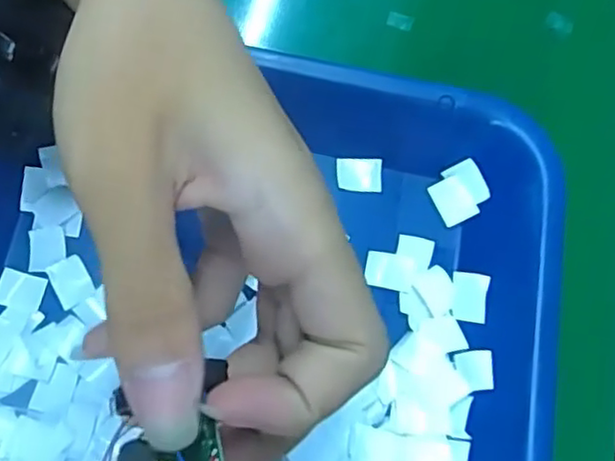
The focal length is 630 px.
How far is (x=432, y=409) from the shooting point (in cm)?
26.2

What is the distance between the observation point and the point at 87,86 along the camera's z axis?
0.153 m

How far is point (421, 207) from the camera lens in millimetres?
297

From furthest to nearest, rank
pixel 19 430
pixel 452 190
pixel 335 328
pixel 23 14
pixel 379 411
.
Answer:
1. pixel 452 190
2. pixel 379 411
3. pixel 19 430
4. pixel 23 14
5. pixel 335 328

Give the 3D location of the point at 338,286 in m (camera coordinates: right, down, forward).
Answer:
(0.007, 0.013, 0.149)

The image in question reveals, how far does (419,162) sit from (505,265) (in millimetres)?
59

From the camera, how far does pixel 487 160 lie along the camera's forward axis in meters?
0.285

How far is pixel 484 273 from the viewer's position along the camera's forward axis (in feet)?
0.902

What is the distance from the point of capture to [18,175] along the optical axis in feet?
0.883

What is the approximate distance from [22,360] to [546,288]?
20.8cm

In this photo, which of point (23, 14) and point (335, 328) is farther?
point (23, 14)

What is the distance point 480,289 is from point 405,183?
5.8 cm

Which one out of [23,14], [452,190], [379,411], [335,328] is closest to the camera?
[335,328]

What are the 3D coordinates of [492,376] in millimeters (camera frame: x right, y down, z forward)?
(71, 56, 258)

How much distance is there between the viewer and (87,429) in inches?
9.67

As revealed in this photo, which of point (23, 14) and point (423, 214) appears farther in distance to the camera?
point (423, 214)

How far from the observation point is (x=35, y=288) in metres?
0.259

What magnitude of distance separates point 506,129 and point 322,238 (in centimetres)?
15.7

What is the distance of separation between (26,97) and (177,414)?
0.120m

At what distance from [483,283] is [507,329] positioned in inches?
0.87

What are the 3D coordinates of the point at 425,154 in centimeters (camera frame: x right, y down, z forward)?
(5.3, -3.5, 29.2)

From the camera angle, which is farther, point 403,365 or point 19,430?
point 403,365

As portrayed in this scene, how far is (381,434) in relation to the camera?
0.255 metres
